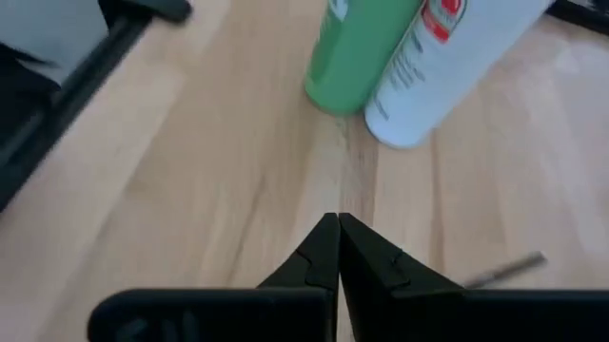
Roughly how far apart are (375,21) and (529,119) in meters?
0.21

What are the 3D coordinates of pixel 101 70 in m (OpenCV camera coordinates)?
(-0.129, -0.064, 0.192)

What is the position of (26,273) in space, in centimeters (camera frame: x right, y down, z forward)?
(-12.0, 4.3, 13.0)

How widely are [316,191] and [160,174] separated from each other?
88 millimetres

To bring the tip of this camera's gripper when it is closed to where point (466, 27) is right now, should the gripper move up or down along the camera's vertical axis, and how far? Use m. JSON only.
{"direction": "up", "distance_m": 0.085}

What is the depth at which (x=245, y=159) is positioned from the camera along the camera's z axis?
0.607 ft

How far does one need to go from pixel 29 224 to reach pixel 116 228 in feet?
0.12

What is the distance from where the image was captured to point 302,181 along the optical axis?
0.613 feet

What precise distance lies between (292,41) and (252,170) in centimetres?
12.9

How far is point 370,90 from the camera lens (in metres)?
0.21

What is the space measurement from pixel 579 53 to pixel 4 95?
548mm

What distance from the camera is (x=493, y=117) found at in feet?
0.87

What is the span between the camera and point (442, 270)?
0.18 m

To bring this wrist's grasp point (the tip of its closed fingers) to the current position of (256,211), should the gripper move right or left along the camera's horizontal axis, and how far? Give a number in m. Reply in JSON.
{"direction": "left", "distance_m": 0.038}

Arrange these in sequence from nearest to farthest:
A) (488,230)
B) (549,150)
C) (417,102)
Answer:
(417,102) → (488,230) → (549,150)

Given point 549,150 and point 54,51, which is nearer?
point 54,51

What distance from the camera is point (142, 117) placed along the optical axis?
0.18 m

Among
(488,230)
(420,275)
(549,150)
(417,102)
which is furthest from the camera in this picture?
(549,150)

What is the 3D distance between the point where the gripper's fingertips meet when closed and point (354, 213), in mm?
78

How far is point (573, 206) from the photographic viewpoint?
0.768 feet

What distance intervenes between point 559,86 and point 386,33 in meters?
0.27

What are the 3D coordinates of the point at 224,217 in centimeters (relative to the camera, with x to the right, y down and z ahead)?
(-4.4, 2.4, 16.4)

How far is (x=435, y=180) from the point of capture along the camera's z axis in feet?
0.70

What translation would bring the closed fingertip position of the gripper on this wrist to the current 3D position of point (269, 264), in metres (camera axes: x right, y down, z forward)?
(-0.029, 0.029, 0.048)

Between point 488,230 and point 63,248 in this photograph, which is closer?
point 63,248

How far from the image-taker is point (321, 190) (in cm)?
18.7
